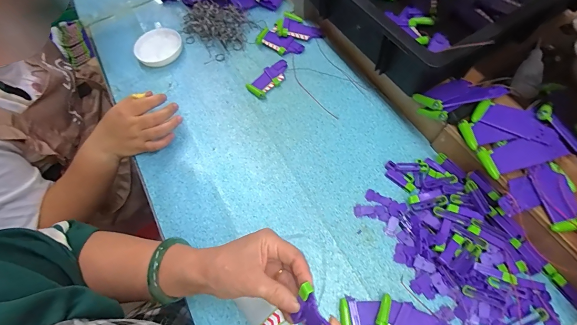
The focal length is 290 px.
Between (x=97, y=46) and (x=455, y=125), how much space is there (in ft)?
2.319

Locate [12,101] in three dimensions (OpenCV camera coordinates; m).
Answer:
(-0.421, -0.092, 0.445)

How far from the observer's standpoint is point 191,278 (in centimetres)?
30.4

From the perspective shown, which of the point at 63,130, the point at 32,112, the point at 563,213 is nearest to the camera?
the point at 563,213

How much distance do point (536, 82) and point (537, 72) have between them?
1.4cm

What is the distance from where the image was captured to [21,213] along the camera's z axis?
450 millimetres

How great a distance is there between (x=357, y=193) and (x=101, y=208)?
1.910 feet

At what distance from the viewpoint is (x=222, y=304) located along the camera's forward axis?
380mm

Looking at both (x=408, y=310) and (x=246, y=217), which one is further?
(x=246, y=217)

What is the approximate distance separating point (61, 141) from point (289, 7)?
52.0 cm

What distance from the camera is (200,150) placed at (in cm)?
48.5

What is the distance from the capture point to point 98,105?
689 millimetres

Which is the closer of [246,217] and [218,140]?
[246,217]

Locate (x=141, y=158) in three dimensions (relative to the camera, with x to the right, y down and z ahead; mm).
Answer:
(-245, -6, 486)

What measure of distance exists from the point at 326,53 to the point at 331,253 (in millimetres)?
369

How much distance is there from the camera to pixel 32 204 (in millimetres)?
463

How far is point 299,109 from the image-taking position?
510 millimetres

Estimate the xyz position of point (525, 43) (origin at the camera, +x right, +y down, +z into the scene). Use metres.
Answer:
(0.369, -0.185, 0.467)

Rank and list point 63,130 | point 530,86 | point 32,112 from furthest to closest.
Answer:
point 63,130 > point 32,112 > point 530,86

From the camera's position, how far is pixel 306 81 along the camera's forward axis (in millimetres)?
541

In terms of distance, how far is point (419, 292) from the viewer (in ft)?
1.210

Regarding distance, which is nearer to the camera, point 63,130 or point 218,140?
point 218,140

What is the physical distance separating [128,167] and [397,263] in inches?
23.79
